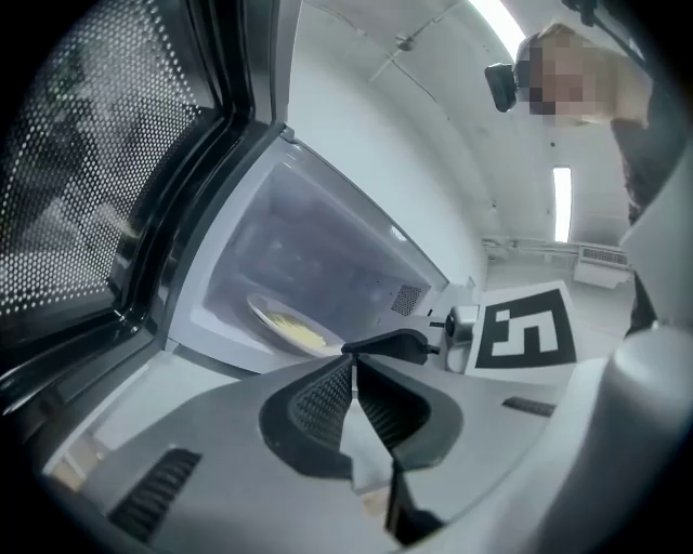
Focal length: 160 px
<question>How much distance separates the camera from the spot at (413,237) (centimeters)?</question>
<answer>177.7 centimeters.</answer>
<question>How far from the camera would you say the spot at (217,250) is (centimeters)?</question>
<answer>12.9 centimeters.</answer>
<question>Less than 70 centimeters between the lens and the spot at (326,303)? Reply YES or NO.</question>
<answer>YES.</answer>
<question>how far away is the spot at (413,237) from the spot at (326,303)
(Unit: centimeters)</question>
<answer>163.1 centimeters.</answer>
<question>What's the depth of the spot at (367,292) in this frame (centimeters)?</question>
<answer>38.6 centimeters.</answer>
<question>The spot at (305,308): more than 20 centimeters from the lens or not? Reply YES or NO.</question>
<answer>YES.</answer>
